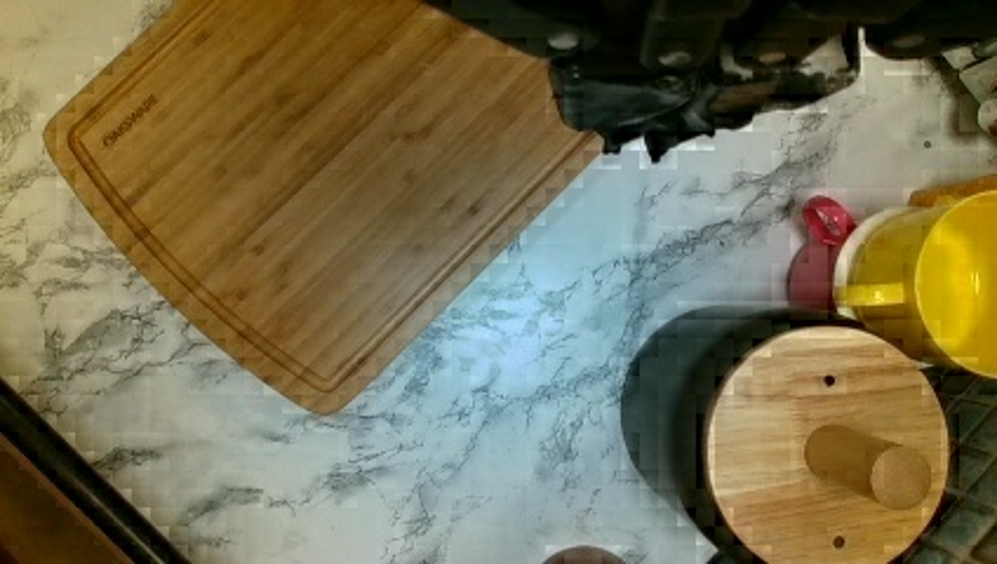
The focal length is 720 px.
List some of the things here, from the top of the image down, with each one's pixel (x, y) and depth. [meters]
wooden cutting board: [311, 184], 0.530 m
yellow mug: [922, 280], 0.453 m

